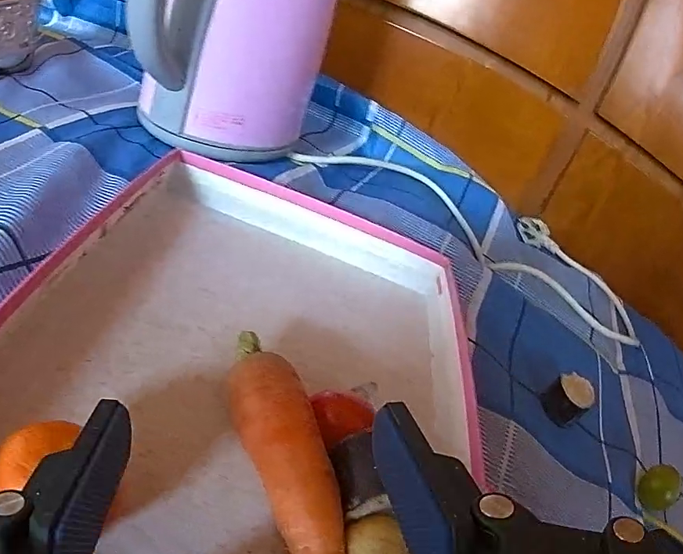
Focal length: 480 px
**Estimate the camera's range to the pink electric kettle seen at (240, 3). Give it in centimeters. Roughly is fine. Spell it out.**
Twenty-nine centimetres

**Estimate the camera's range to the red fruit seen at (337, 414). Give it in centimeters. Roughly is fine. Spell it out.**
Eighteen centimetres

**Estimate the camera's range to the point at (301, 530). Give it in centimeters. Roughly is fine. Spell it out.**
Fourteen centimetres

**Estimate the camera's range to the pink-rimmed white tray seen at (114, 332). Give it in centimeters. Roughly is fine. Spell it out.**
Nineteen centimetres

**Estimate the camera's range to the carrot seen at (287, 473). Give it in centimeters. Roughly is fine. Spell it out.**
Fifteen centimetres

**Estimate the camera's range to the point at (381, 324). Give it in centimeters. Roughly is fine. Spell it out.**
Twenty-seven centimetres

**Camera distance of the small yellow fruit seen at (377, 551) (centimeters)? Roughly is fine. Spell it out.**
Fourteen centimetres

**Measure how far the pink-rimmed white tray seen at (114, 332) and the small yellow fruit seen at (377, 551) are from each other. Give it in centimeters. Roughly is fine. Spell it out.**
Fourteen centimetres

